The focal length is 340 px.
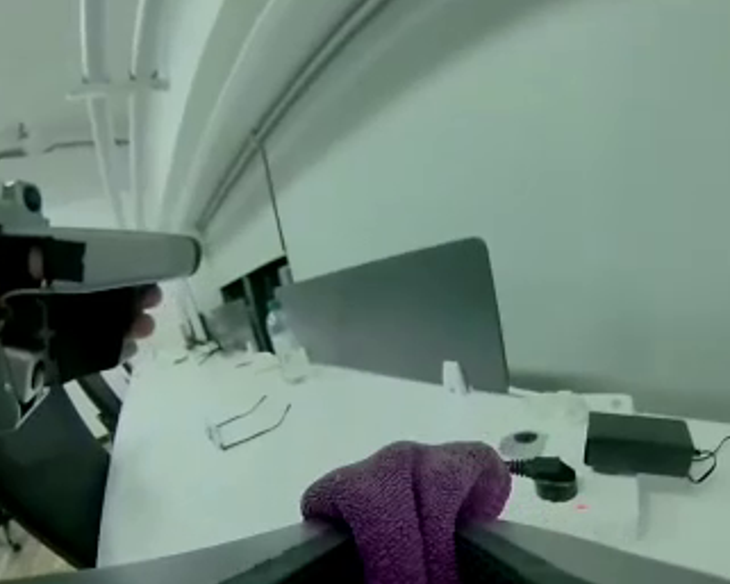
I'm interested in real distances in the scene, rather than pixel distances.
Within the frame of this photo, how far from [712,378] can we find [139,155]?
2.632m

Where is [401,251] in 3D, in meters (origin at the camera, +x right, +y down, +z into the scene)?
(0.105, -0.121, 1.009)

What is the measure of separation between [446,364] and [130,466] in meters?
0.625

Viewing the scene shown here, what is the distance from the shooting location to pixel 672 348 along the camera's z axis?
46.9 cm

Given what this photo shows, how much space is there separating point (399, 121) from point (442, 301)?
60.5cm

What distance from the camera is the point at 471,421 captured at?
0.447 m

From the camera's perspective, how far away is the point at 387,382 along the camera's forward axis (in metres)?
0.694

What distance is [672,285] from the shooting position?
0.460 m

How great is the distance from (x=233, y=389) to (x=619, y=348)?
97.6 centimetres

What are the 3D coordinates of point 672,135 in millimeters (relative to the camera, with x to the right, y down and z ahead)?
(487, -278, 419)

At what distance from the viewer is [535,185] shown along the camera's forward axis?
2.109 feet

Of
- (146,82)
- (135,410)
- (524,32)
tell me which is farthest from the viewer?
(146,82)

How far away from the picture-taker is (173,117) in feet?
5.962

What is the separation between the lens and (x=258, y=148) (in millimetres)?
1655

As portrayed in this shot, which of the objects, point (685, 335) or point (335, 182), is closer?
point (685, 335)

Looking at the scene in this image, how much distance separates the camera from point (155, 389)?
3.971 ft

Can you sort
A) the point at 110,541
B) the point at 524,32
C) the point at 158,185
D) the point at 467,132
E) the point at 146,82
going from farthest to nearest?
the point at 158,185 > the point at 146,82 > the point at 467,132 > the point at 524,32 > the point at 110,541

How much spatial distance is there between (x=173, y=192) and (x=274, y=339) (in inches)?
91.07

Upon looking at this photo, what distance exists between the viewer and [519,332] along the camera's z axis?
74.0 cm

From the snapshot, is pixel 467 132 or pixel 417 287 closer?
pixel 417 287

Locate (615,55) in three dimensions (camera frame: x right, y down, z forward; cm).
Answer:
(41.7, -43.4, 45.9)

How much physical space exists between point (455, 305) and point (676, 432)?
357mm

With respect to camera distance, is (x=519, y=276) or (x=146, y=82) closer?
(x=519, y=276)
